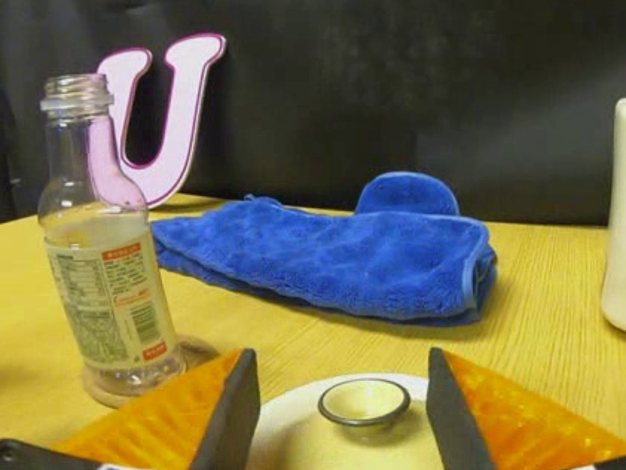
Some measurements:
Estimate the true distance between the spot at pixel column 597, row 42 and the spot at pixel column 231, row 78. In inches, please. Answer in JSON.
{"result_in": 20.1}
Does the spot at pixel column 423, row 217 appear deeper in the image than the spot at pixel column 284, row 219? Answer in JSON.
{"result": false}
Let me know the depth of the spot at pixel column 296, row 127. In inches, please. Answer in JSON.
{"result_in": 25.7}
Say how far the spot at pixel column 423, row 217 is from the spot at pixel column 284, row 219. In inches, please. Answer in JSON.
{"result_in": 6.3}
Now determine: the spot at pixel column 597, row 42 or the spot at pixel column 231, row 78, which is farther from the camera? Answer in JSON.
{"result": "spot at pixel column 231, row 78"}
Find the depth of the spot at pixel column 446, row 330. In inches, please. Answer in JSON.
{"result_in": 13.0}
